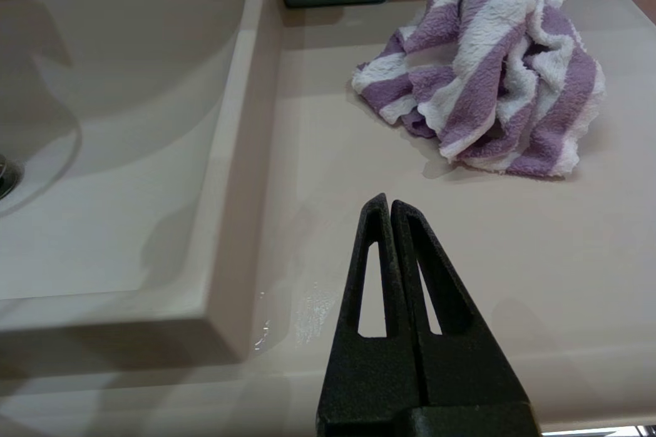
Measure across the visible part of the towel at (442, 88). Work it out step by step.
Physical size ~ 17.2 cm
Opposite edges: (353, 88), (604, 88)
Size in the image = 604 - 353 = 251 px
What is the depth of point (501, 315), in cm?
21.6
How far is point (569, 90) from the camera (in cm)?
24.9
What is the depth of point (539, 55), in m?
0.26
